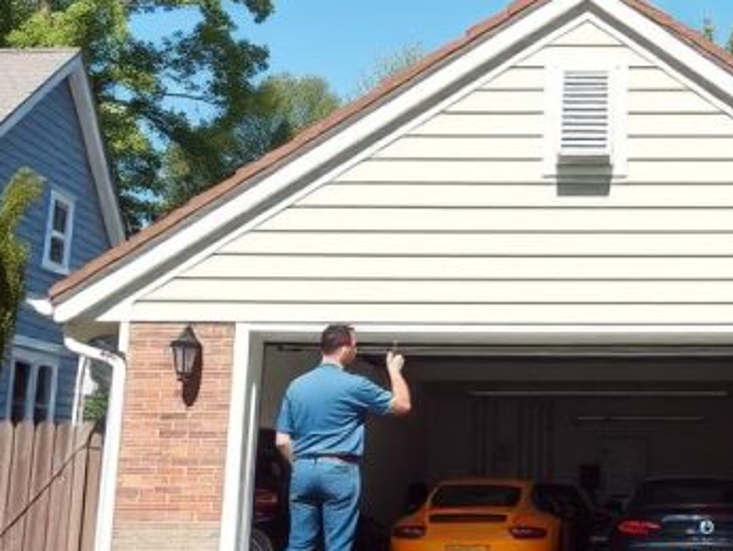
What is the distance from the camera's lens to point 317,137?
1118cm

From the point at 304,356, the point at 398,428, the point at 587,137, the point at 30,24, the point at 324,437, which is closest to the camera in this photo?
the point at 324,437

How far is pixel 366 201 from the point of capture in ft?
36.8

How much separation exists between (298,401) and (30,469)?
4843mm

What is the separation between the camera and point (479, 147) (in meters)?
11.2

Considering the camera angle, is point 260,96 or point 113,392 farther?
point 260,96

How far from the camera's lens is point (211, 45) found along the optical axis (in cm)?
3221

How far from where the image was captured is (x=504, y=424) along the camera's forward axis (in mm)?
22915

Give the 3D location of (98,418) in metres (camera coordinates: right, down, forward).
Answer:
(-6.96, 3.72, 39.38)

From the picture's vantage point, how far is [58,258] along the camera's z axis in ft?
73.5

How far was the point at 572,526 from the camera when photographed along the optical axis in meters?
16.8

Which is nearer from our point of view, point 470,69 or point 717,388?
point 470,69

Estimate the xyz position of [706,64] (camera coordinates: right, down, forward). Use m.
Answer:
(2.76, -1.71, 10.83)

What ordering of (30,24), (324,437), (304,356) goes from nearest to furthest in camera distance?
(324,437)
(304,356)
(30,24)

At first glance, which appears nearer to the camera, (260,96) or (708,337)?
(708,337)

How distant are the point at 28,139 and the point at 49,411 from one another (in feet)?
13.3

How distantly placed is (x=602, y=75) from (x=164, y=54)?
871 inches

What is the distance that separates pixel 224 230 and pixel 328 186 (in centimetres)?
89

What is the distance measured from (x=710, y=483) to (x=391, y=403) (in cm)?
470

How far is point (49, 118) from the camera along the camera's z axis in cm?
2204

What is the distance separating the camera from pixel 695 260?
10.7 m

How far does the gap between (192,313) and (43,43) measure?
19.9m

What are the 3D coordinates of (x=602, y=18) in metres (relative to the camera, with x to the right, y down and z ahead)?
(1.95, -2.14, 11.21)
